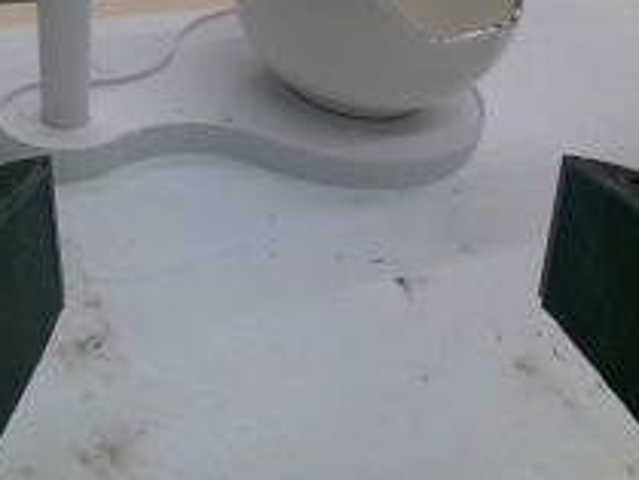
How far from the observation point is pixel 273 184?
289 millimetres

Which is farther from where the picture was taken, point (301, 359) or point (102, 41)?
point (102, 41)

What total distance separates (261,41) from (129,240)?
11.4cm

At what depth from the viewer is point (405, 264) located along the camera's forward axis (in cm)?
26.8

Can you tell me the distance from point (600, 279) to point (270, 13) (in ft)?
0.715

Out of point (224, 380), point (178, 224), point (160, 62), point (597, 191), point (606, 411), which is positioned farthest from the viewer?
point (160, 62)

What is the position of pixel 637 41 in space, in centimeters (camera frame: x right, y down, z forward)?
(24.7, -15.7, 53.8)

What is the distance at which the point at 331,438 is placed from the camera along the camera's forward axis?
7.88 inches

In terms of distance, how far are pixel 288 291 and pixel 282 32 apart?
11.4cm

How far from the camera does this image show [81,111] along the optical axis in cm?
26.4

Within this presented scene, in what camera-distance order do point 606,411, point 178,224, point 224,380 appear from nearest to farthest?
point 224,380
point 606,411
point 178,224

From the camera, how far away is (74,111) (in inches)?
10.29

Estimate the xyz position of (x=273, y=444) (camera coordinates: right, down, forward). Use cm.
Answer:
(-1.4, 5.8, 19.4)

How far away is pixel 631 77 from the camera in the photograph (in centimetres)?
47.4

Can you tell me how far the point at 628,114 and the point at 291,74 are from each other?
0.781ft

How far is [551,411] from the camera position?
0.229 metres

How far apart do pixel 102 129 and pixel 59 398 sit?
0.124 m

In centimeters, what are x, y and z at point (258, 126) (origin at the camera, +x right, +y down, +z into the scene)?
(-2.8, -5.1, 29.4)

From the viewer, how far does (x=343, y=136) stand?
306 millimetres

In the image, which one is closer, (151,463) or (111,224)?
(151,463)

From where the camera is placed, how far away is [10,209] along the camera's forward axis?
81 mm

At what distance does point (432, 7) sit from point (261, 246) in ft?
0.573

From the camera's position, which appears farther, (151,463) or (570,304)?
(151,463)
